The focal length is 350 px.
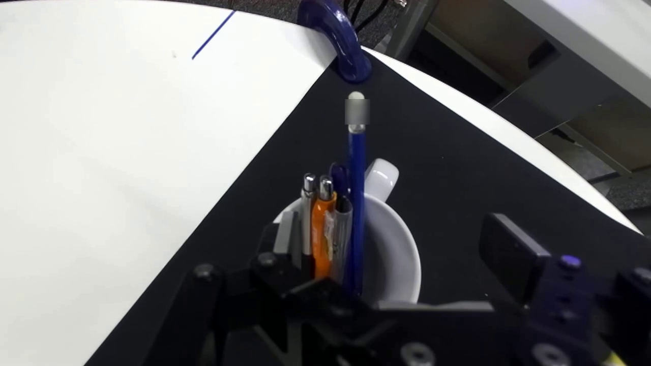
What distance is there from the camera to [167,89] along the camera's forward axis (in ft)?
1.010

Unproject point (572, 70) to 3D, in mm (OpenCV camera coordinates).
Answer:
(305, -135, 421)

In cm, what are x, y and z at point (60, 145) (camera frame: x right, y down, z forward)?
(-21.6, -3.1, 28.9)

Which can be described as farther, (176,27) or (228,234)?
(176,27)

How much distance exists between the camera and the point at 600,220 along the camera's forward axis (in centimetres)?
31.0

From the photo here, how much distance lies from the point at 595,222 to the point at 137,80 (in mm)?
425

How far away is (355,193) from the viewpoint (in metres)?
0.178

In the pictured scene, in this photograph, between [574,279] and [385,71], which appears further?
[385,71]

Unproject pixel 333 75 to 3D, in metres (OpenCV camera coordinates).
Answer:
(0.012, -0.098, 0.321)

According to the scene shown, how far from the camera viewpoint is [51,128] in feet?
0.957

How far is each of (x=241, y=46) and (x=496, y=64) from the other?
20.64 inches

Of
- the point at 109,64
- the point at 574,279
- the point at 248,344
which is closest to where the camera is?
the point at 574,279

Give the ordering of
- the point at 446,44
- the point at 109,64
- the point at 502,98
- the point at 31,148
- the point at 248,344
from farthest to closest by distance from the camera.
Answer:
the point at 446,44 > the point at 502,98 > the point at 109,64 > the point at 31,148 > the point at 248,344

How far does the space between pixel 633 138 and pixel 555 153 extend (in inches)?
8.19

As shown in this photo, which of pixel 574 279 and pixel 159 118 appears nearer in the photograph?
pixel 574 279

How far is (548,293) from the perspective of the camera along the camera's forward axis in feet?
0.306

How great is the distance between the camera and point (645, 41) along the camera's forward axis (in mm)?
332

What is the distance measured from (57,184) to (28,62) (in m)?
0.117

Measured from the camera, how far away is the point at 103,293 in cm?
26.5

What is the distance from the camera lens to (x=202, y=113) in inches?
12.00

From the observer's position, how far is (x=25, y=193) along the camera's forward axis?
0.278 metres

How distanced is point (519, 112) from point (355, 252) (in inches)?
18.12

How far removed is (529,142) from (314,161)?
20.2 cm
